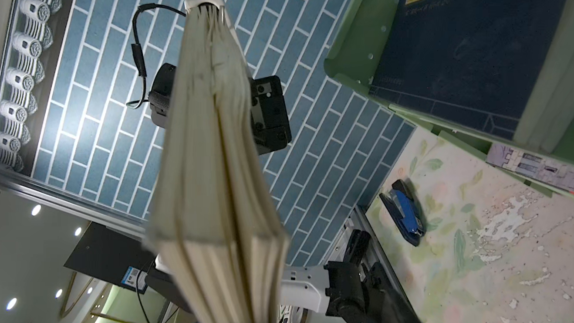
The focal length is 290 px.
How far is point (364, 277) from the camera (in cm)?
68.7
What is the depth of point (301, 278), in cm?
51.0
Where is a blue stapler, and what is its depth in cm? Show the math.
Location: (403, 207)
Edge pixels: (391, 188), (421, 238)
Apparent size = sqrt((421 - 391)^2 + (238 - 188)^2) = 58 px
Actual size: about 12.6 cm
Distance from the camera = focal length * actual size / apparent size = 290 * 12.6 / 58 = 63.0 cm
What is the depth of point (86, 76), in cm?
68.2
